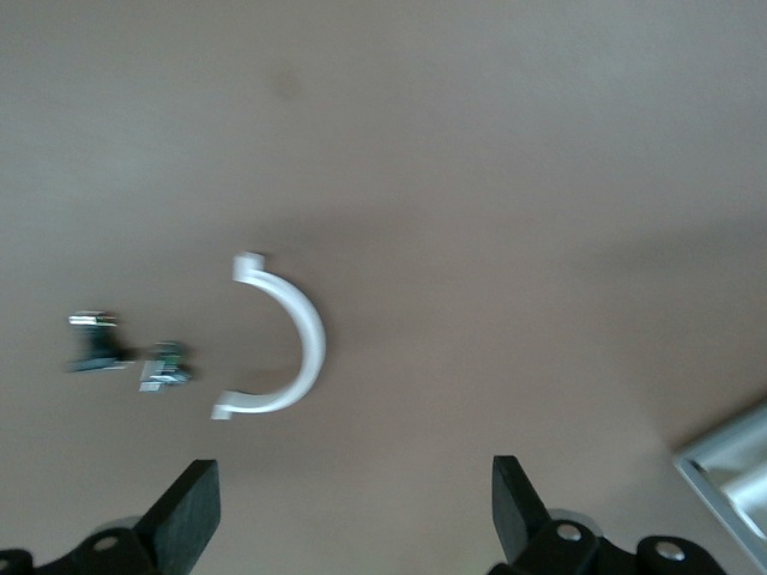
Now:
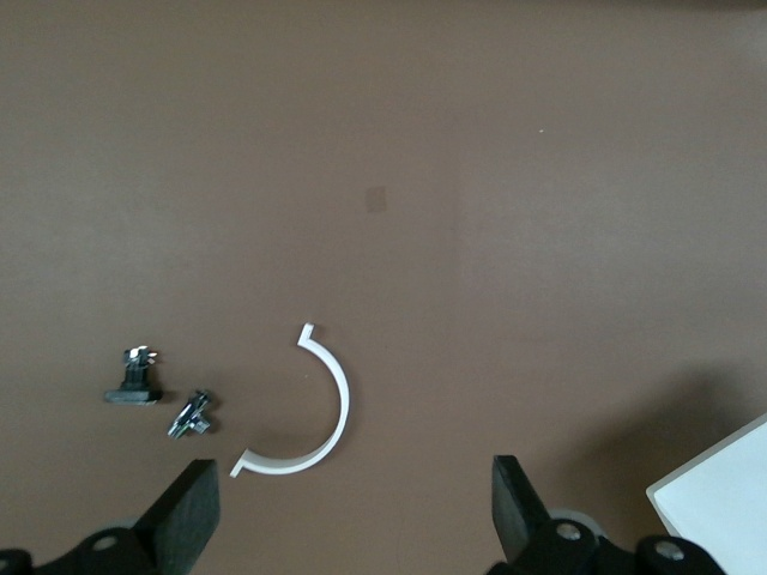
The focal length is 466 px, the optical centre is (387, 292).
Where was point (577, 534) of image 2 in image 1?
on the gripper
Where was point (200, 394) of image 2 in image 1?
[166, 347]
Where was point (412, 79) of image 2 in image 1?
out of view
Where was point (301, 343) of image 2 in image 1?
[244, 280]
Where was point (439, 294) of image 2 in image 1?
[393, 186]
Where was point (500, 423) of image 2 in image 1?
[494, 321]
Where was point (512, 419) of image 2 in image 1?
[507, 315]
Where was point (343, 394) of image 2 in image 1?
[312, 323]
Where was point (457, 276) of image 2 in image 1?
[411, 159]
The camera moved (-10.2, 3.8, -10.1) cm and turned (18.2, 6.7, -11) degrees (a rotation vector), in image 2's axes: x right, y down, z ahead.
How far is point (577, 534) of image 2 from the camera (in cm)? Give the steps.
Match in image 1: it moves with the camera, so can't triangulate
Estimated depth ≈ 10.2 cm
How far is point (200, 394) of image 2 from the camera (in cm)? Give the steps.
Match in image 1: (166, 347)
Lens distortion: small
Without the rotation = (166, 347) rotated by (-18.2, -6.7, 11) degrees = (50, 459)
Shift in x = 50 − 200 = -150 px
Pixels from centre = 50 − 387 = -337 px
Depth = (focal length × move right − pixels from centre × move ahead) ÷ shift = (466 × (-10.2) − (-337) × (-10.1)) ÷ (-150) = (-4753.2 − 3403.7) ÷ (-150) = -8156.9 ÷ (-150) = 54.4 cm
